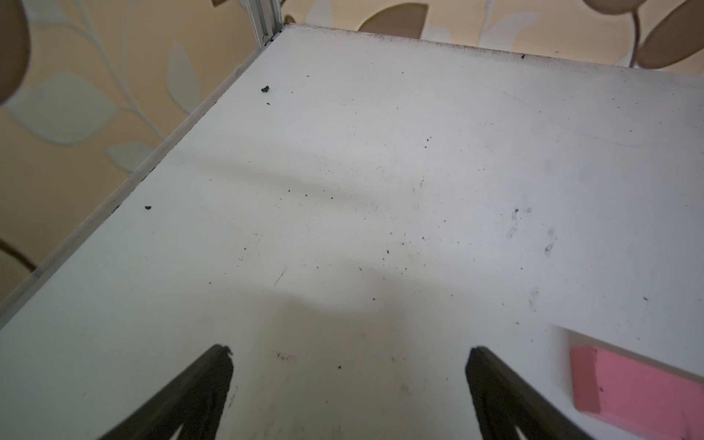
Q1. How far must the end effector travel sideways and vertically to aim directly at the pink block at x=639, y=392 in meters? Format: JSON Count right and down as positive.
A1. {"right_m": 0.136, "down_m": 0.033}

Q2. What is the depth value of the pink block at x=639, y=392 in meters? Format: JSON
A2. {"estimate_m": 0.115}

